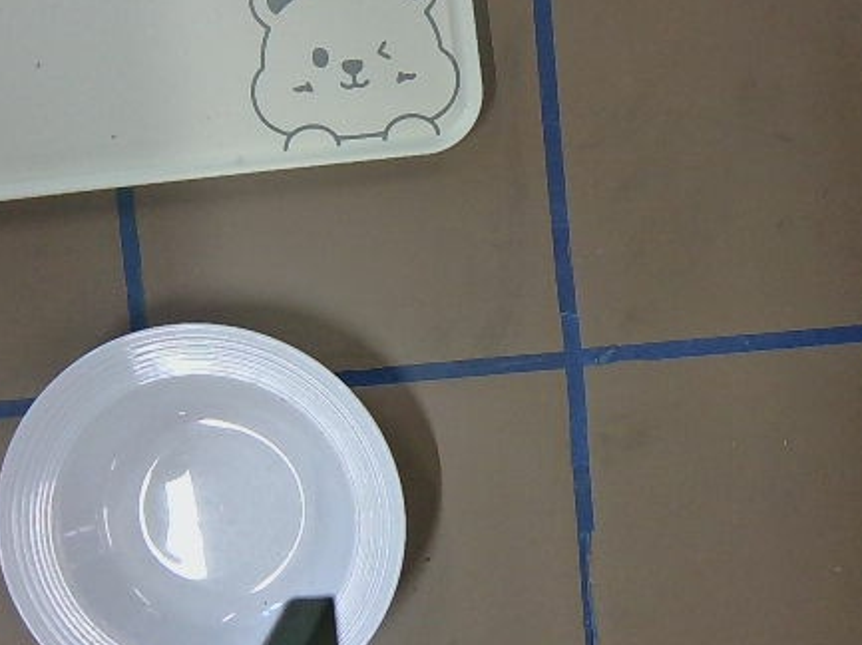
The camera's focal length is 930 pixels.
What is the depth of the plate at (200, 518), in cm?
51.1
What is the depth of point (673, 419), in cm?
53.5
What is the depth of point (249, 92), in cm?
51.8
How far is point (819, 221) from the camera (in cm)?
52.8
